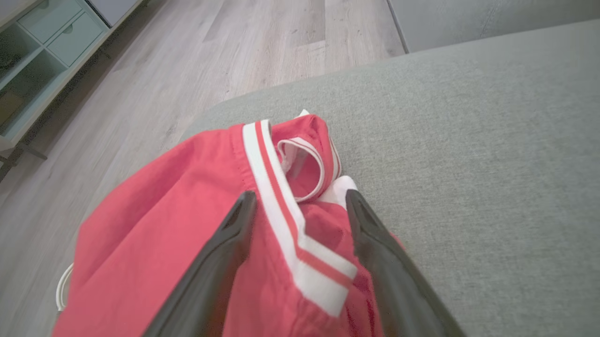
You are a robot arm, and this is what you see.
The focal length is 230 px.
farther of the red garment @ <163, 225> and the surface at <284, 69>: The surface at <284, 69>.
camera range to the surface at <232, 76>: 1.05m.
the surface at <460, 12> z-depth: 0.37m.
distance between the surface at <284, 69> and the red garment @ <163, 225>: 0.98m.
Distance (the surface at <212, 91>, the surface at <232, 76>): 0.11m.
